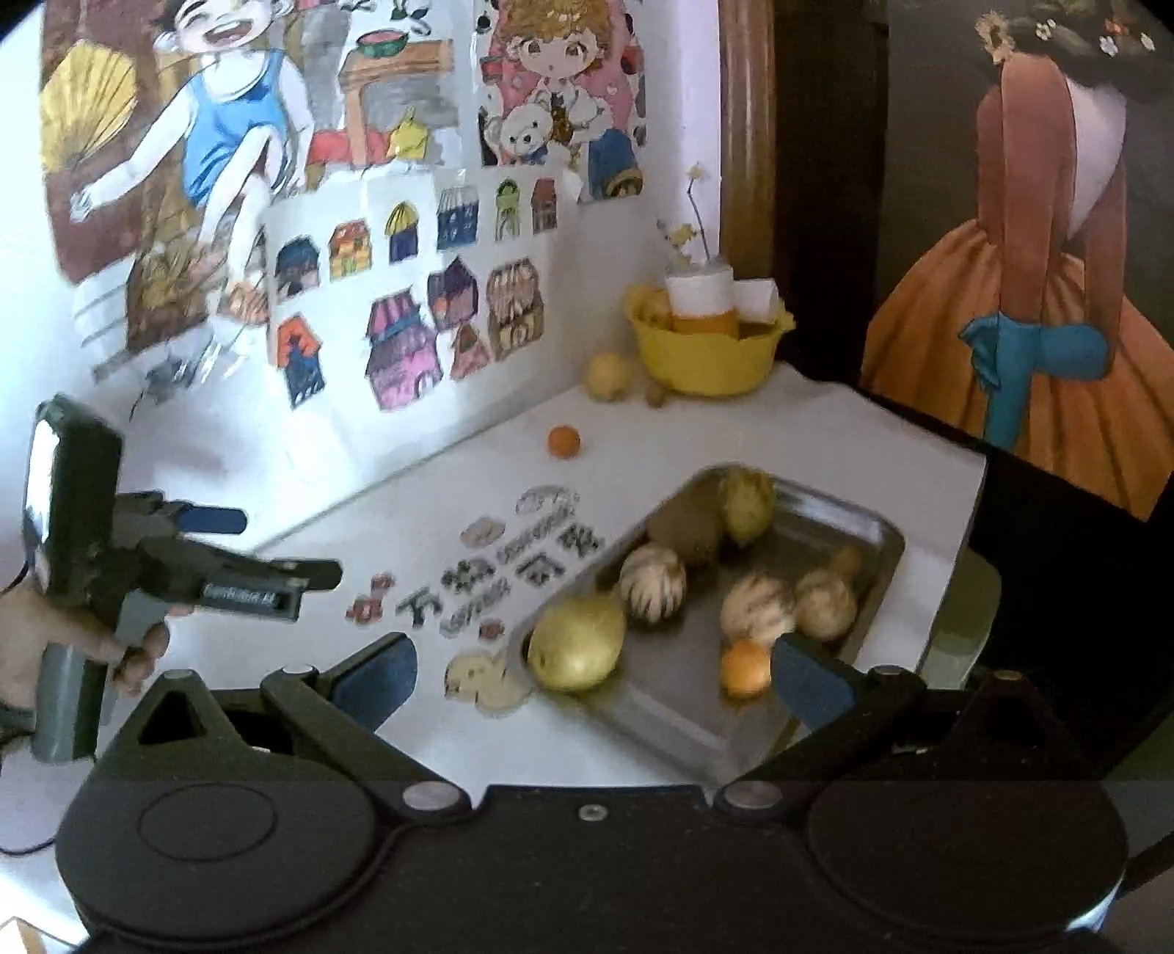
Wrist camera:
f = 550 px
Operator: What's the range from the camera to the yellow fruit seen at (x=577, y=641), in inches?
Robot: 12.5 inches from the camera.
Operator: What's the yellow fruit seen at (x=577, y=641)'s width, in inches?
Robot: Approximately 2.2 inches.
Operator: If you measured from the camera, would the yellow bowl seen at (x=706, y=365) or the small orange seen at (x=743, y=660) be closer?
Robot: I'd say the small orange.
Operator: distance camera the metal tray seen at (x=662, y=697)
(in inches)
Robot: 13.2 inches or so.
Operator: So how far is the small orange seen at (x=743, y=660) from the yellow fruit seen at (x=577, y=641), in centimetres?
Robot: It's about 10.4 centimetres.
